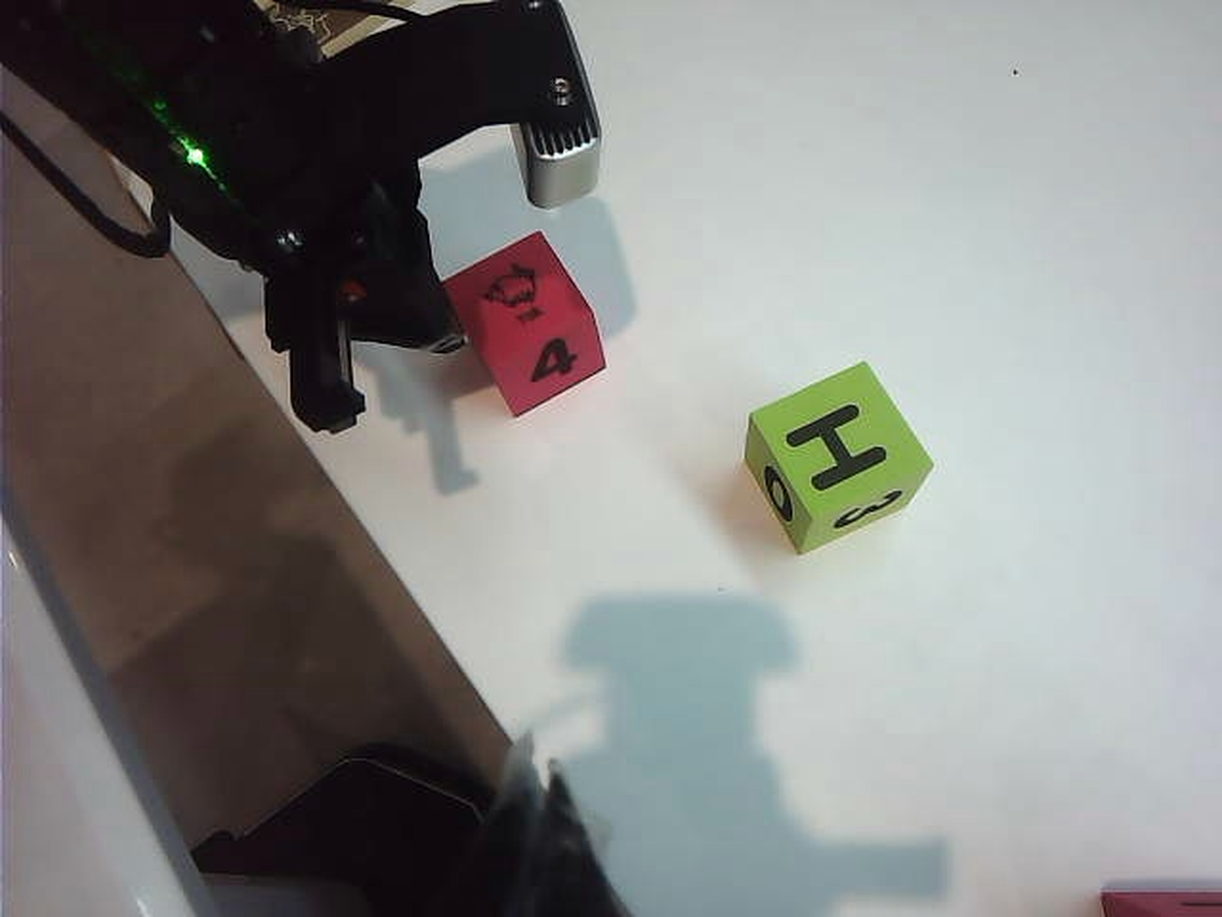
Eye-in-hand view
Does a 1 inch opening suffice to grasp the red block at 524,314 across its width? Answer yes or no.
no
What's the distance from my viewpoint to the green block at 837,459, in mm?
About 330 millimetres from the camera.
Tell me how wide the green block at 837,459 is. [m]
roughly 0.063 metres
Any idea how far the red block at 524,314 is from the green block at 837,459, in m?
Looks like 0.142 metres.
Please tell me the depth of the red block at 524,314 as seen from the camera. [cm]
About 36.6 centimetres.
